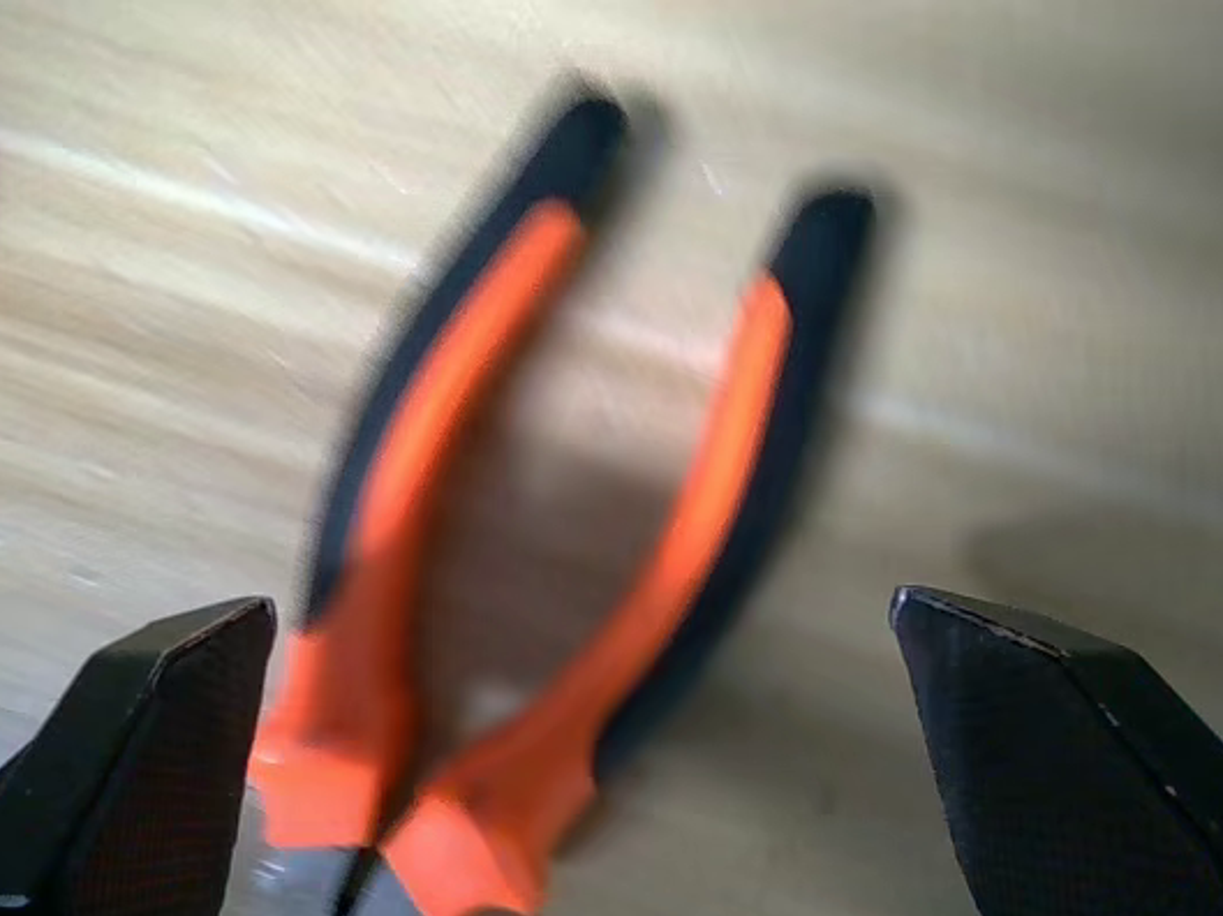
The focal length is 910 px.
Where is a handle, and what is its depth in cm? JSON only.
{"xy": [338, 727], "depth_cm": 11.3}
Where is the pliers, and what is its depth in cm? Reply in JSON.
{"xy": [354, 907], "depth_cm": 11.3}
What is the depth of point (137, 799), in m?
0.067
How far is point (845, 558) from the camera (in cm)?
12.1
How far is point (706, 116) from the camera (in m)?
0.128
